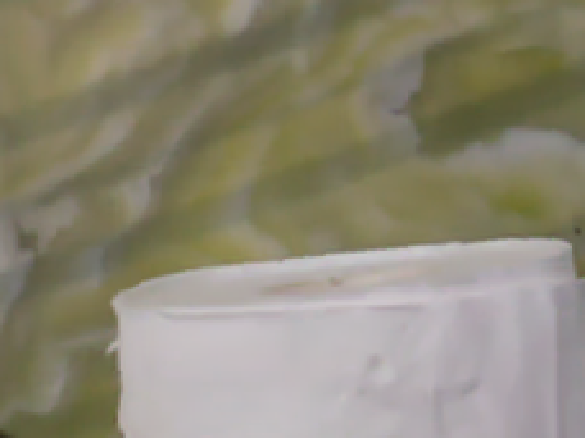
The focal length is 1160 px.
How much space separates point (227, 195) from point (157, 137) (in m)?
0.025

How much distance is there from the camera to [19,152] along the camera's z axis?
1.055 ft

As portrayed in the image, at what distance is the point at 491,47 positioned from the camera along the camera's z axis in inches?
12.12

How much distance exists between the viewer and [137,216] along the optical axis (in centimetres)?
31.9

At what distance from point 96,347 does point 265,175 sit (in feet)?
0.212

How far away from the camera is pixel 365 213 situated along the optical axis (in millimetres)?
313

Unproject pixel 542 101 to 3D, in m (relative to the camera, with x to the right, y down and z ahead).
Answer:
(0.067, -0.032, 0.307)

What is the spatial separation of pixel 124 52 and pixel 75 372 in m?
0.087

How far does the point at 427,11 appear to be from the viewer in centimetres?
30.9

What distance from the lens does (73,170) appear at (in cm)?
32.0

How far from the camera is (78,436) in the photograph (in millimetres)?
322

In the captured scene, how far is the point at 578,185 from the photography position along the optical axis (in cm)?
30.7

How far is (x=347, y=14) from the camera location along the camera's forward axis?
312 mm

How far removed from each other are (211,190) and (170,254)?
20 millimetres

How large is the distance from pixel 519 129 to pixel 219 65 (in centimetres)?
8.3

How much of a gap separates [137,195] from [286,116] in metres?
0.045

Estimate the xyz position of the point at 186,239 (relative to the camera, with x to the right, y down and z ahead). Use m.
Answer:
(-0.028, 0.005, 0.318)

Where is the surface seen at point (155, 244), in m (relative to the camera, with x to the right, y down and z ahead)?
(-0.037, 0.007, 0.319)
